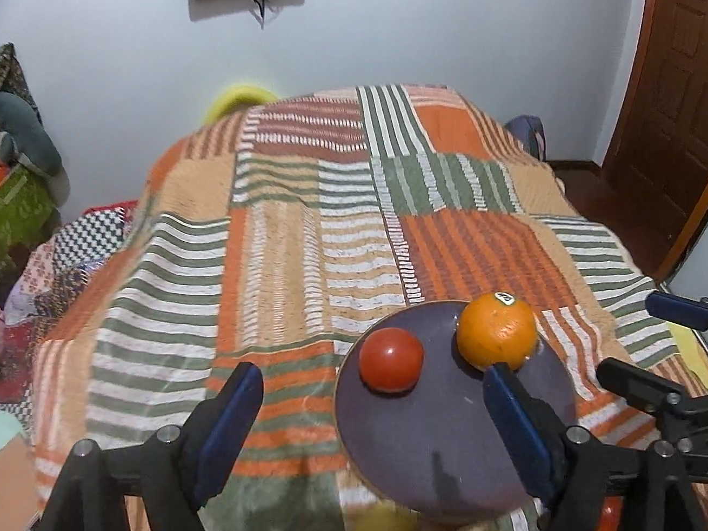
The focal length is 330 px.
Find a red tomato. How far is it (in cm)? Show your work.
Position in the image: (393, 352)
Opposite edges: (391, 327), (391, 392)
Size in the image = 392 - 327 = 65 px
True size ≈ 4.8 cm
Depth = focal length · true size / size in the image = 330 · 4.8 / 65 = 24.4 cm
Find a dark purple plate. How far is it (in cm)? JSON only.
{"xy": [428, 450], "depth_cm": 21.7}
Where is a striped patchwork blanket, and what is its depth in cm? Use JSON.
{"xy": [299, 220], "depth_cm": 36.4}
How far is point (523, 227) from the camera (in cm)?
39.5
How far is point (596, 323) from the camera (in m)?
0.29
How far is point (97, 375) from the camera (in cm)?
20.6
